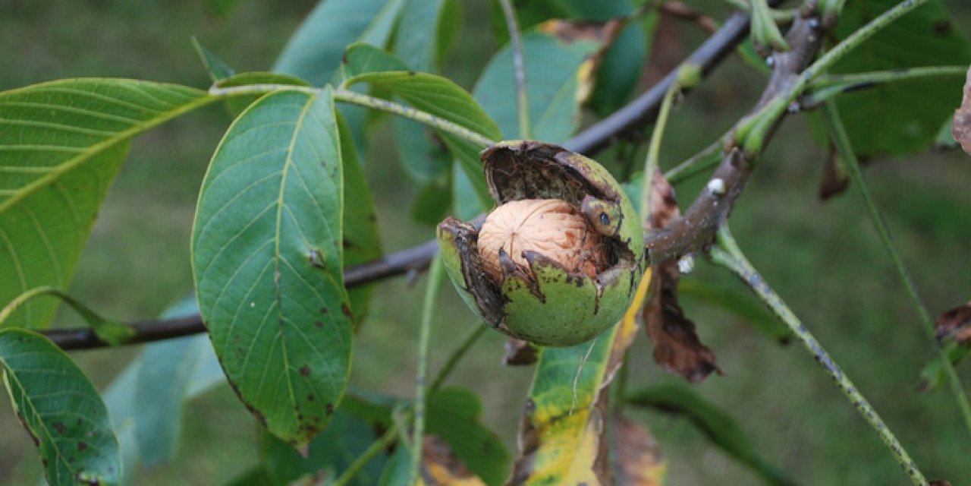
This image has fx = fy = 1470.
(1) Work out whether the leaf stem near [366, 104] or the walnut near [540, 237] is the more distant one.
Solution: the leaf stem
(2) Work out whether the green walnut husk near [545, 277] or the green leaf near [277, 260] is the more distant one.
Solution: the green leaf
(3) Work out whether the spot at [554, 213] or the dried brown leaf near [667, 306] is the more distant one.
Solution: the dried brown leaf near [667, 306]
(4) Work out whether the spot at [316, 264] or the spot at [569, 91] is the more distant one.
Solution: the spot at [569, 91]
